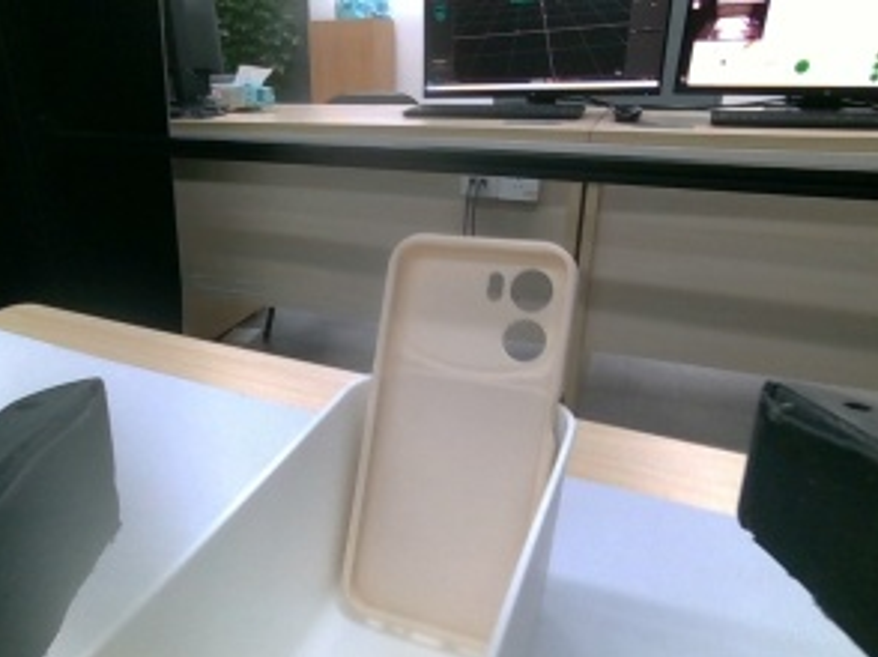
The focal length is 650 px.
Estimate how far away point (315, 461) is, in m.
0.26
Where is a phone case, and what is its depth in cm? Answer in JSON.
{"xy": [458, 458], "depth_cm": 28.0}
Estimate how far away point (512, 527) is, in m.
0.27
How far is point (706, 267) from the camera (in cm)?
132.4
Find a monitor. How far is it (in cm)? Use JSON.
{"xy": [542, 52], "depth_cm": 158.3}
